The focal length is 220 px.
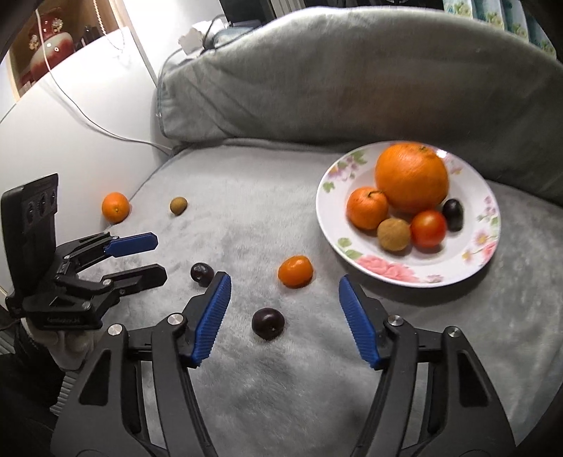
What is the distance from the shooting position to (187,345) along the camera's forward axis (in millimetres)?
63

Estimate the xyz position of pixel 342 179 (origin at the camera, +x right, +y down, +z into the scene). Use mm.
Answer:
(61, -44, 214)

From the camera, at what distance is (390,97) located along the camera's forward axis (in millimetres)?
185

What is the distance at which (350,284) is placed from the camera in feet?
0.337

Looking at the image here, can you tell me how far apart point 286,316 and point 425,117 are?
9.66 inches

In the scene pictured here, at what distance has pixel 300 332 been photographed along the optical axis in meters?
0.147

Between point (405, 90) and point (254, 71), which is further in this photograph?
point (254, 71)

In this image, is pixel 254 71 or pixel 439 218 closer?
pixel 439 218

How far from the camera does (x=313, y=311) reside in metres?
0.156

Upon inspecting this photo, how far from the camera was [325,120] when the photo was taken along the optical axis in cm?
25.4

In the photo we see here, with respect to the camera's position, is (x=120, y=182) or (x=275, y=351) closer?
(x=275, y=351)

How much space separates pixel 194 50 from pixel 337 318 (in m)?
0.500

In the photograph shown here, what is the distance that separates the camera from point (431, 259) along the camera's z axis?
145 mm

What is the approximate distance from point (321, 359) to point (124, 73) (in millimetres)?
604

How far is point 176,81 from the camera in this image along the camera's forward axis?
340 millimetres

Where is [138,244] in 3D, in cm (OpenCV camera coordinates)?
(-14.9, 2.3, 18.6)

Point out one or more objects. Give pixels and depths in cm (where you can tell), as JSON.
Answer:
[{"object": "cable", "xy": [70, 98]}, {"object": "orange", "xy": [115, 206], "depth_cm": 33.4}, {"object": "floral plate", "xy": [468, 260]}, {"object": "small mandarin", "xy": [296, 271], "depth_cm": 16.7}, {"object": "longan", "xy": [178, 205], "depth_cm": 29.3}]

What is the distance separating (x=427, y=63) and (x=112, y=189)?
58.5cm
